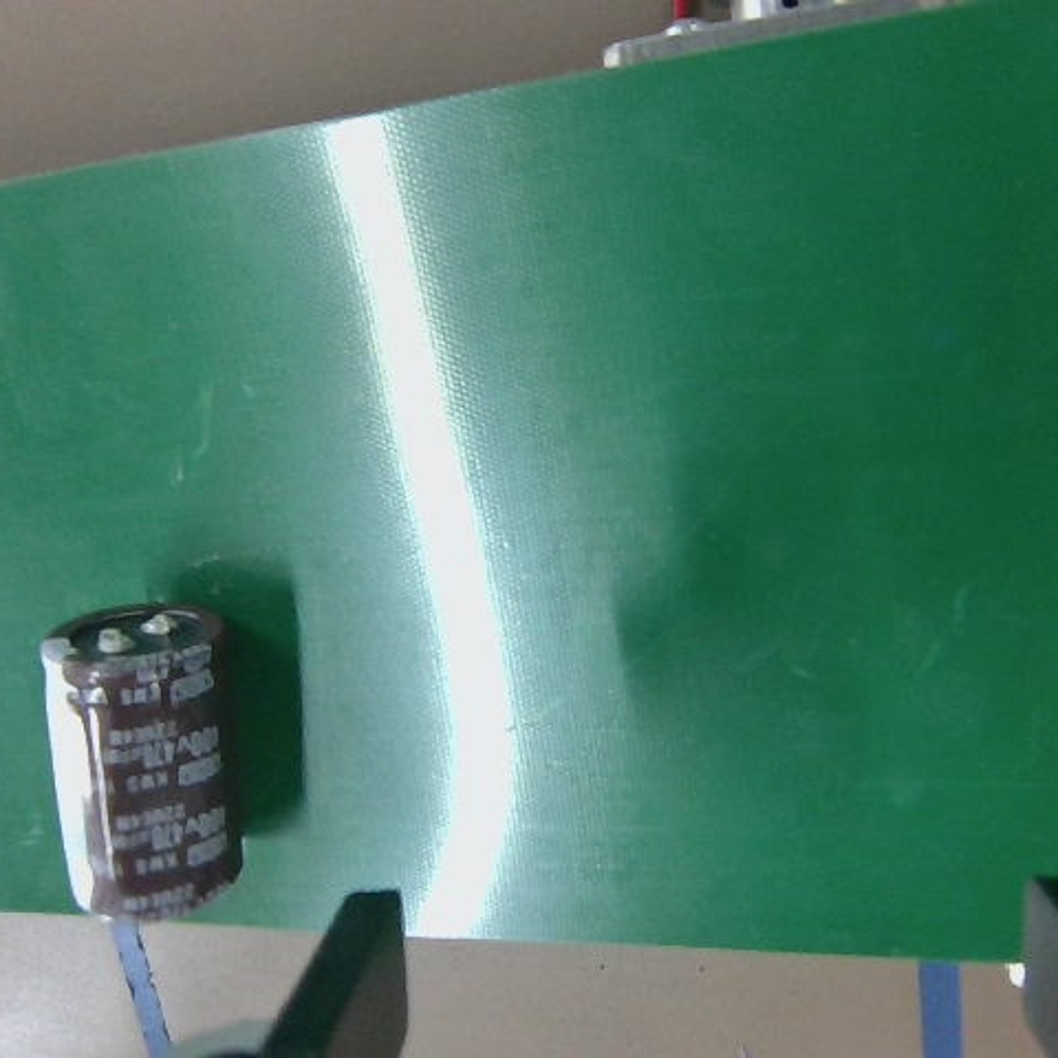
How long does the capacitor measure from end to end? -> 2.3 inches
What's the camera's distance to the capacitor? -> 6.9 inches
